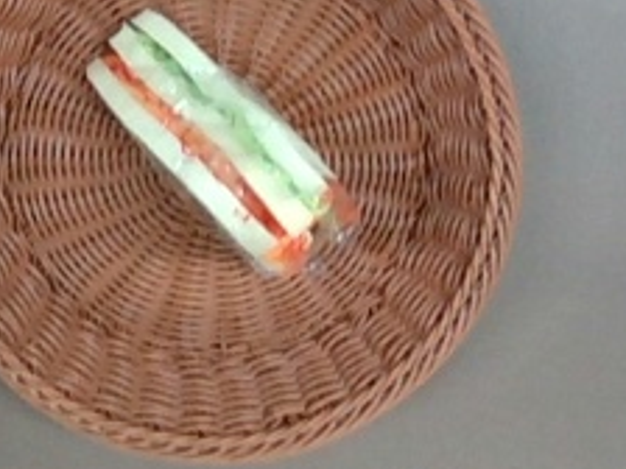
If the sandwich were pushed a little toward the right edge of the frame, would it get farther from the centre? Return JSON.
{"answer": "no"}
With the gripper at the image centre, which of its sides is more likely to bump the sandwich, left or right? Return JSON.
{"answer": "left"}
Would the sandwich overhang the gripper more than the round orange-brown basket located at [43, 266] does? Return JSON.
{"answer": "no"}
